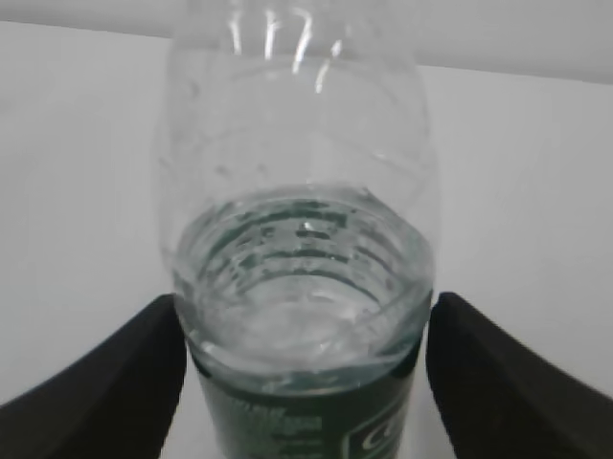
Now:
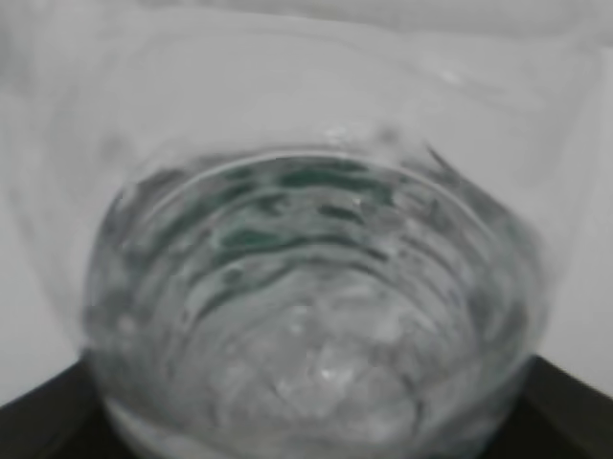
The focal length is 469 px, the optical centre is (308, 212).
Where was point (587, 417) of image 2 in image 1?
on the gripper
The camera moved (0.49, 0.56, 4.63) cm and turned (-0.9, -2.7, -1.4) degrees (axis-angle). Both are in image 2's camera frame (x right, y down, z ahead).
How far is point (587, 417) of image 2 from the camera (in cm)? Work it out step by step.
Same point in image 1: it moves with the camera, so can't triangulate
Depth: about 6.8 cm
